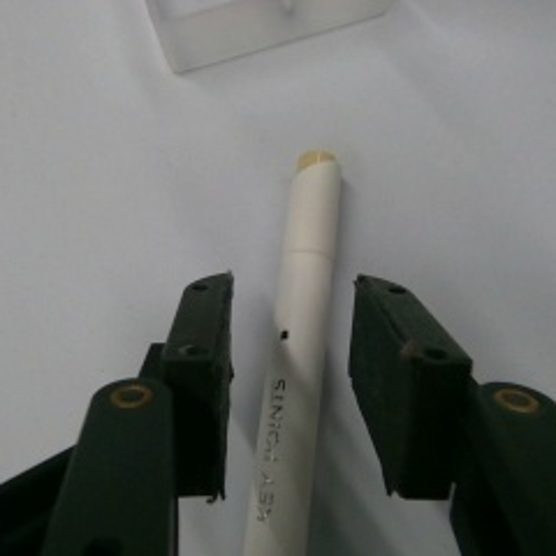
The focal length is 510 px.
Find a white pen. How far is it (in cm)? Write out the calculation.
Location: (306, 337)
Opposite edges: (275, 352), (325, 357)
Apparent size = √((325 - 275)² + (357 - 352)²) = 50 px
Physical size ≈ 1.2 cm
Distance = focal length × physical size / apparent size = 510 × 1.2 / 50 = 12.2 cm
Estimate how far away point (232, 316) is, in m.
0.127
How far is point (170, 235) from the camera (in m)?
0.136
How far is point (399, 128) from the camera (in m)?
0.140
